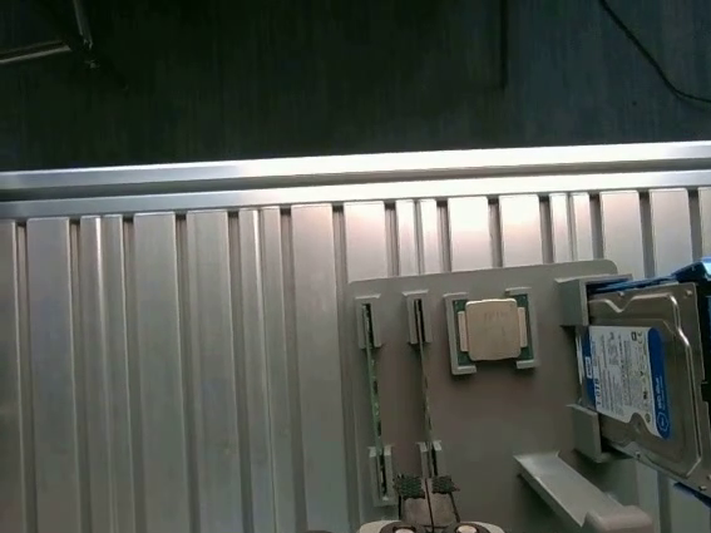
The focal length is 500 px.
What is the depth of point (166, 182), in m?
0.372
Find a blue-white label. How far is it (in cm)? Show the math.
Pixel: (622, 358)
Edge pixels: (619, 327), (629, 421)
Size in pixels = sqrt((629 - 619)^2 + (421 - 327)^2) = 95 px
Real size: about 5.6 cm
Distance from the camera = focal length * real size / size in pixels = 500 * 5.6 / 95 = 29.5 cm
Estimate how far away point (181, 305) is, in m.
0.371
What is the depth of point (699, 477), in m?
0.234
